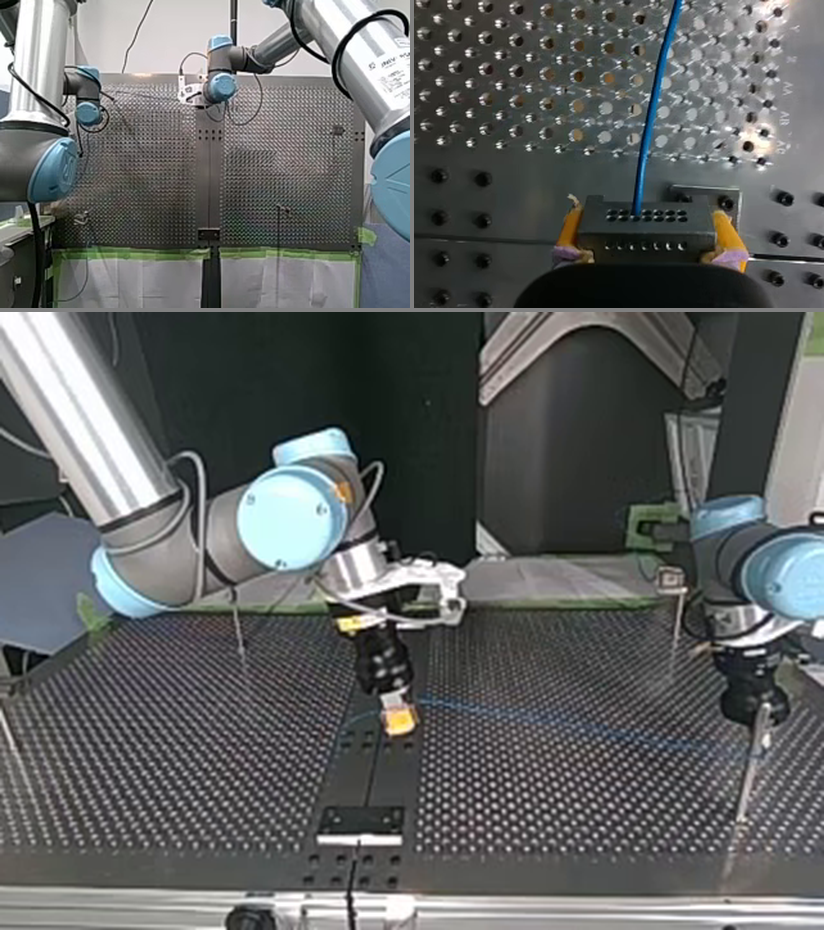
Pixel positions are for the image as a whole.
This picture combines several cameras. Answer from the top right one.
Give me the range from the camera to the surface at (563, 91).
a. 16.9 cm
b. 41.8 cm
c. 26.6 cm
c. 26.6 cm
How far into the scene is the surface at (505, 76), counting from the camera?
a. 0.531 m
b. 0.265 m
b. 0.265 m
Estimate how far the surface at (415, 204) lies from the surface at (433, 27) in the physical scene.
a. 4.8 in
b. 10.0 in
a. 4.8 in
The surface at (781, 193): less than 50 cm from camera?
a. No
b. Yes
b. Yes
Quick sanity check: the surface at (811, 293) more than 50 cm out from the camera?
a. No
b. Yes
a. No
